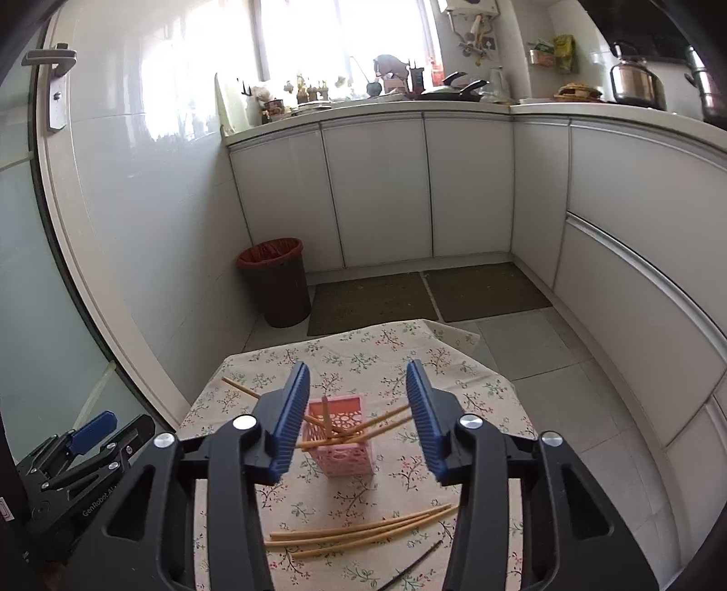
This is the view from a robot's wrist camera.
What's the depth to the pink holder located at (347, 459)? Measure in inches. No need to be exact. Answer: 12 inches
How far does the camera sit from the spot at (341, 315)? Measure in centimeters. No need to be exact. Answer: 112 centimeters
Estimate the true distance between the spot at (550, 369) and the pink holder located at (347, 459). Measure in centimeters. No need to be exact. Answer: 74 centimeters
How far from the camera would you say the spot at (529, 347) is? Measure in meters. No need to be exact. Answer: 0.81 meters
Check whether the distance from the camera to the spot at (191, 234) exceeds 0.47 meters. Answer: yes
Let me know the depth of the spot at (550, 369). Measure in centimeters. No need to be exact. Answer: 71 centimeters
